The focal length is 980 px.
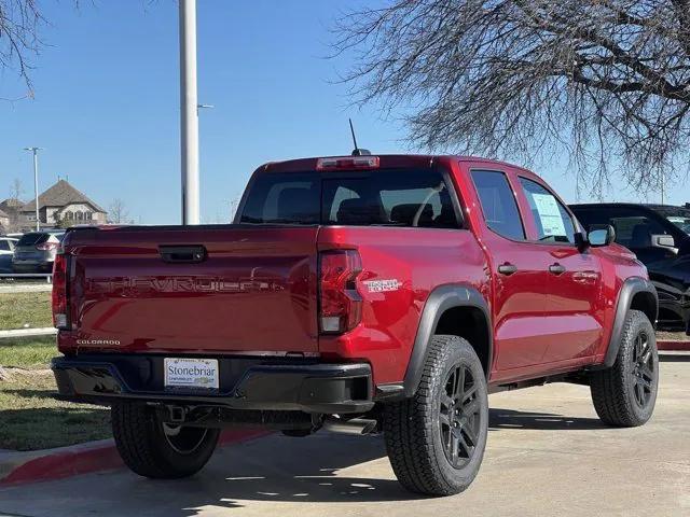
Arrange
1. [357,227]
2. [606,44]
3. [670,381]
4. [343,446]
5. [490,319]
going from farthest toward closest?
1. [606,44]
2. [670,381]
3. [343,446]
4. [490,319]
5. [357,227]

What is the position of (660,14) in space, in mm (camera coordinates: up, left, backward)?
(3425, -4423, -13750)

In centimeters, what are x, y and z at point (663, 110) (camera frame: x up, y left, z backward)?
(226, -485, -1493)

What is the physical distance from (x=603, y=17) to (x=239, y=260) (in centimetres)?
1037

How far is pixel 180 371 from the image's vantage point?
517cm

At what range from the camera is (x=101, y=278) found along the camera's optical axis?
535cm

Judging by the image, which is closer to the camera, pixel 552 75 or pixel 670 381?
pixel 670 381

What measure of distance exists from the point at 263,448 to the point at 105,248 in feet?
8.87

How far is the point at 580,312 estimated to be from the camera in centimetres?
719

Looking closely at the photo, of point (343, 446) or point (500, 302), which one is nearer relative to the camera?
point (500, 302)

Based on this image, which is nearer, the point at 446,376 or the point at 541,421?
the point at 446,376

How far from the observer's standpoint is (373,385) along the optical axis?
16.3ft

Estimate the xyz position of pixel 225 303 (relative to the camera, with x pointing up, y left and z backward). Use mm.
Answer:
(-231, 614, -5055)

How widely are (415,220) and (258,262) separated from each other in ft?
5.46

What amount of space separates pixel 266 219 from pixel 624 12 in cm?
903

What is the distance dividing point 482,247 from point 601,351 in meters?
1.94

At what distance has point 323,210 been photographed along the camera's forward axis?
22.2ft

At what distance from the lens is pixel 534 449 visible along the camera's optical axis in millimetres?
7172

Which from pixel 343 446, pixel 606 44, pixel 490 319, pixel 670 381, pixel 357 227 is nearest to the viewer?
pixel 357 227

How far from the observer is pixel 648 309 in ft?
28.3

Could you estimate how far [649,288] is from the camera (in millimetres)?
8297

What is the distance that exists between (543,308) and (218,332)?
258 cm

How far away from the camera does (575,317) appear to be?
7105 mm
